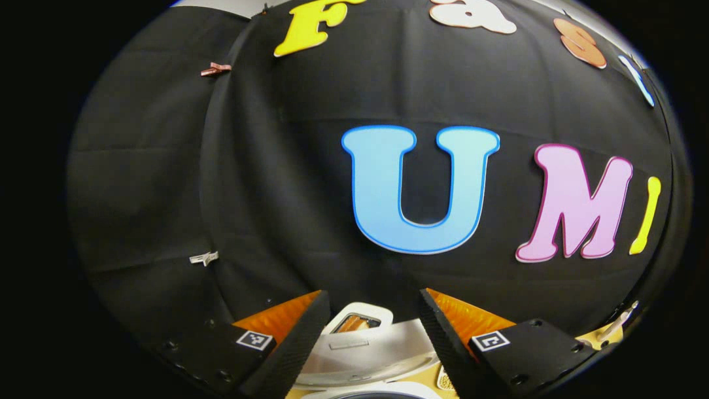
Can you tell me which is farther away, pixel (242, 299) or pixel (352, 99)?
pixel (242, 299)
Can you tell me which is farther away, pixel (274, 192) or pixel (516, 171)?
pixel (274, 192)
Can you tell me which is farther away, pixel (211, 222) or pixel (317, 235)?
pixel (211, 222)
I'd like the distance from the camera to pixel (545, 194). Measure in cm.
29.0 cm
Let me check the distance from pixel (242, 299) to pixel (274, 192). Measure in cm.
49.4 cm
